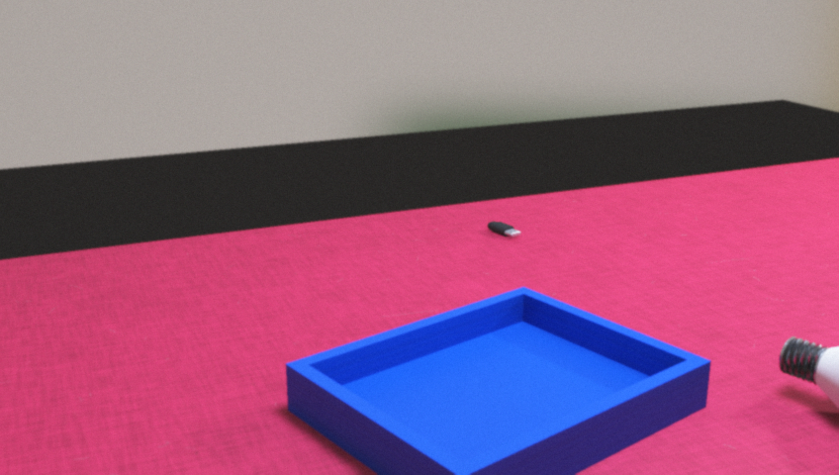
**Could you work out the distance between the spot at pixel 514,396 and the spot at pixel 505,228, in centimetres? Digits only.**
23

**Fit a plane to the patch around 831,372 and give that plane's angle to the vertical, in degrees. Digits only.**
18

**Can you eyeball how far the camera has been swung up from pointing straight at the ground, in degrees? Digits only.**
72

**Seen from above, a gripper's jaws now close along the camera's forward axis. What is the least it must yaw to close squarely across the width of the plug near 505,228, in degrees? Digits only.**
53

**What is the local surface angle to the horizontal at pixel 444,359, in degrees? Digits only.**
0

